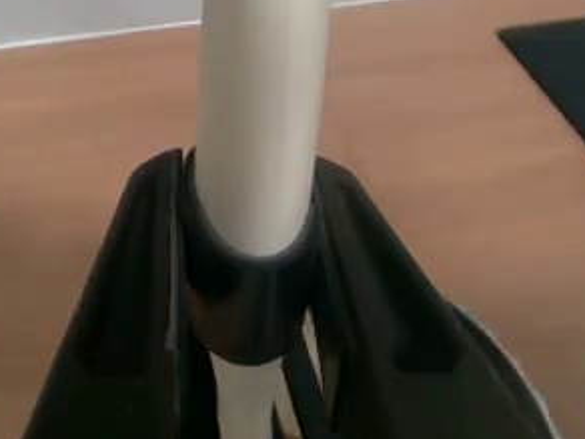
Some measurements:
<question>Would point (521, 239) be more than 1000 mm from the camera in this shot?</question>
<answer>no</answer>
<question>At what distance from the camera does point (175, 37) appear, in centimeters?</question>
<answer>62.2 cm</answer>
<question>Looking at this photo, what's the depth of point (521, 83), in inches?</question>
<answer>22.3 in</answer>
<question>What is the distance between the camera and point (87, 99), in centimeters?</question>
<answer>55.1 cm</answer>
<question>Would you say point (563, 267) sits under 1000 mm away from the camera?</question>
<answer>yes</answer>
